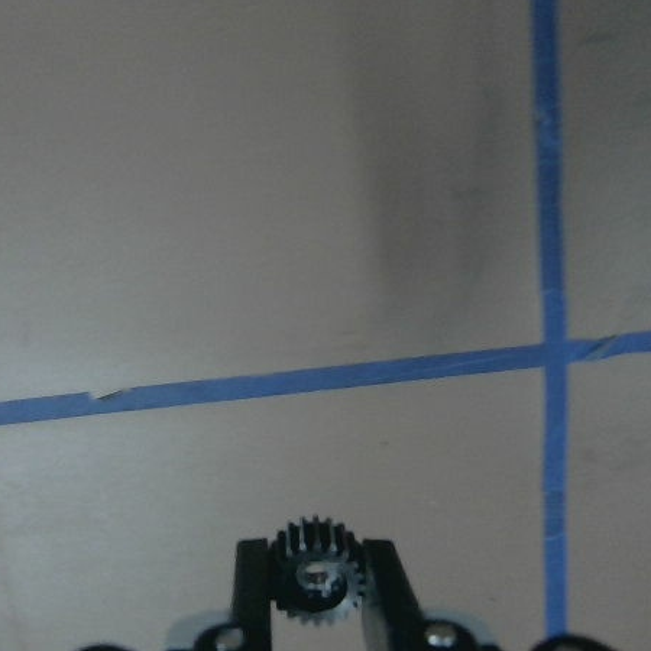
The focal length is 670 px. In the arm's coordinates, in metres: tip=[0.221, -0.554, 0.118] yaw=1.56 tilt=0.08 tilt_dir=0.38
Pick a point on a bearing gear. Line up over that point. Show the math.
Bearing gear: at (317, 576)
Going straight down, the gripper lands at: (284, 425)
Gap right in the image: about 0.000 m
Gap up in the image: about 0.012 m (measured parallel to the ground, though from here the point appears below the landing spot)
Image right, in the arm's axes = (cos(yaw), sin(yaw)) = (cos(1.56), sin(1.56)) = (0.011, 1.000)
Image up, in the arm's axes = (-sin(yaw), cos(yaw)) = (-1.000, 0.011)
Move = gap right * image right + gap up * image up = 0.000 * (0.011, 1.000) + 0.012 * (-1.000, 0.011) = (-0.012, 0.000) m
Goal = tip + move = (0.221, -0.554) + (-0.012, 0.000) = (0.209, -0.554) m
Distance to move = sqrt((-0.012)^2 + 0.000^2) = 0.012 m
Already lined up (within 0.02 m)? 0.012 < 0.02, so yes
